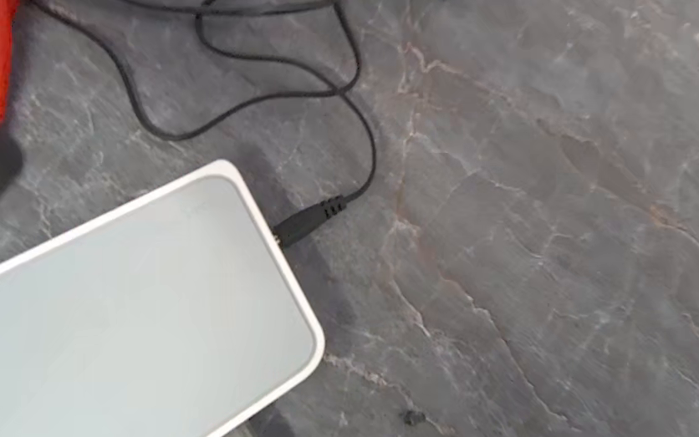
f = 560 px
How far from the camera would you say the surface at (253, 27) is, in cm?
Approximately 22.1 cm.
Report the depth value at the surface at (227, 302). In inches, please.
About 7.0 in.
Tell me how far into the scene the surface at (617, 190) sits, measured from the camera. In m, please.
Maybe 0.244 m.
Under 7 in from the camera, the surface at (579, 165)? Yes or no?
No.
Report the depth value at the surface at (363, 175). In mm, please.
The depth is 218 mm.
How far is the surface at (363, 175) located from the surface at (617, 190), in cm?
Roughly 11.9 cm.
